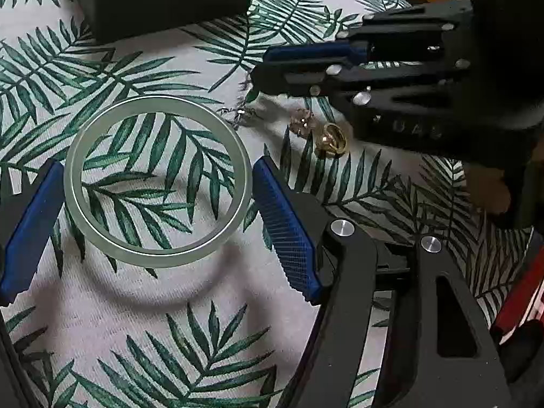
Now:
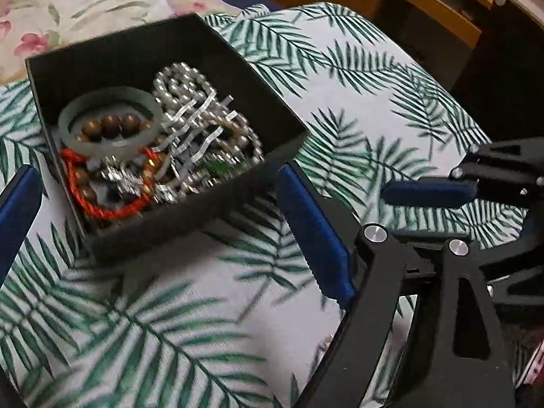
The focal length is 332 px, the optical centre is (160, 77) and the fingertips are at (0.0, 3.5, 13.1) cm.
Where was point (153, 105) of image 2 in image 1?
out of view
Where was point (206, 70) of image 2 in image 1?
out of view
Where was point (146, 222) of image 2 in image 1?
out of view
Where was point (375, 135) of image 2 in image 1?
[334, 7]
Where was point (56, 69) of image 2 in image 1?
out of view
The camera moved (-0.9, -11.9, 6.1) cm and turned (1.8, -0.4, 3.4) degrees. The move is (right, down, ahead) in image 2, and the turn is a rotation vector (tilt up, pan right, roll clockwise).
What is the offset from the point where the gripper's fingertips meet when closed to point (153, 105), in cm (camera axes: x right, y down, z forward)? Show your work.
Match in image 1: out of view, so can't triangulate
Estimated depth ≈ 23.1 cm
Right of the camera = (x − centre x) × depth ÷ focal length = (153 − 160) × 23.1 ÷ 332 = -0.5 cm
Down from the camera = (y − centre y) × depth ÷ focal length = (105 − 77) × 23.1 ÷ 332 = 1.9 cm
From the fingertips = (right, down, depth) − fingertips = (-0.5, 1.9, 23.1) − (0.0, 3.5, 13.1) = (-0.5, -1.6, 10.0) cm
Is that point where the fingertips would close? no
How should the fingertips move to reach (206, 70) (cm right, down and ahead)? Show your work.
Match in image 1: out of view, so can't triangulate
Estimated depth ≈ 24.6 cm
Right of the camera = (x − centre x) × depth ÷ focal length = (206 − 160) × 24.6 ÷ 332 = 3.4 cm
Down from the camera = (y − centre y) × depth ÷ focal length = (70 − 77) × 24.6 ÷ 332 = -0.5 cm
From the fingertips = (right, down, depth) − fingertips = (3.4, -0.5, 24.6) − (0.0, 3.5, 13.1) = (3.4, -4.0, 11.5) cm
Is that point where the fingertips would close? no
